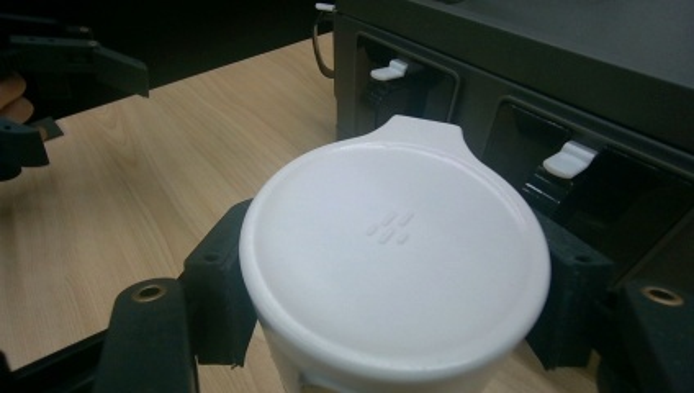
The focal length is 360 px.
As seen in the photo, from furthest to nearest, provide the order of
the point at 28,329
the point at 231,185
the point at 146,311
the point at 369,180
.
the point at 231,185, the point at 28,329, the point at 369,180, the point at 146,311

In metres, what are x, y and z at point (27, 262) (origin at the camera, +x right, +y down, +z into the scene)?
(-0.239, 0.050, 0.265)

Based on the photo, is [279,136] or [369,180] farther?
[279,136]

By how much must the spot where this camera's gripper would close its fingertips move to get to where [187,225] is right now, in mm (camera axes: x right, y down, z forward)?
(-139, 17, 178)

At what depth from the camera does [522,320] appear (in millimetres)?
60

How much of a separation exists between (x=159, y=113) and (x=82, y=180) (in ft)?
0.422

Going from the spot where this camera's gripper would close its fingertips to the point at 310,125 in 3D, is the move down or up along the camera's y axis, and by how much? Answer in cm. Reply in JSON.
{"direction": "up", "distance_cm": 8.6}

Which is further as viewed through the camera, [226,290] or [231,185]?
[231,185]

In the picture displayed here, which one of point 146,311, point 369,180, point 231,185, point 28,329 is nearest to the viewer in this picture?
point 146,311

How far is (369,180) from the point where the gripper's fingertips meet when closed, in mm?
29

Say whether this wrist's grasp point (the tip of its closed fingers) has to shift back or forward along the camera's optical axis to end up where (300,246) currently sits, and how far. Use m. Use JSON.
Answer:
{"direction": "back", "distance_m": 0.041}

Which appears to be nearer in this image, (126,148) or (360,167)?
(360,167)

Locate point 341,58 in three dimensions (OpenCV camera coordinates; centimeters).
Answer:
(-0.4, -10.2, 26.3)

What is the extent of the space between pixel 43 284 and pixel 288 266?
278mm

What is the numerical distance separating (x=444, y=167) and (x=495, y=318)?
39mm

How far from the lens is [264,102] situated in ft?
1.448

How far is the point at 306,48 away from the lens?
22.45 inches

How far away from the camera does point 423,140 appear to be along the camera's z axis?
0.327 ft

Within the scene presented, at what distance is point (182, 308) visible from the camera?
0.061m

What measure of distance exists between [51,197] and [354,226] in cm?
36.4

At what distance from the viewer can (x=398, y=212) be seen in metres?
0.079

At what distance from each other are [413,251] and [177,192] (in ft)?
0.991

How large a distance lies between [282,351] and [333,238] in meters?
0.023

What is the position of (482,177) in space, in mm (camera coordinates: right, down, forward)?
(32, -4, 85)

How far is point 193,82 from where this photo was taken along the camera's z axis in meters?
0.485

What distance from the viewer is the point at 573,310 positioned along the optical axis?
0.071 metres

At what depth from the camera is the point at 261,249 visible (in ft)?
0.232
